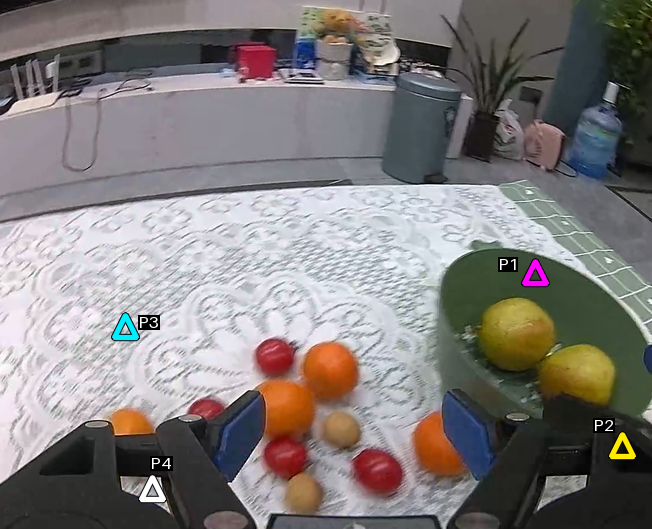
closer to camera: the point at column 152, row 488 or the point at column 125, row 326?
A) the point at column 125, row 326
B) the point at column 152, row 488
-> B
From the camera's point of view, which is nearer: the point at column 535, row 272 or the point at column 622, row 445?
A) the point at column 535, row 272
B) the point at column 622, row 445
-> B
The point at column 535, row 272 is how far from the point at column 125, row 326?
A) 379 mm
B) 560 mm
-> A
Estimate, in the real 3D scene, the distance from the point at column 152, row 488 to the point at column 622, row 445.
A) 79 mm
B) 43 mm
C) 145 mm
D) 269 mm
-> D
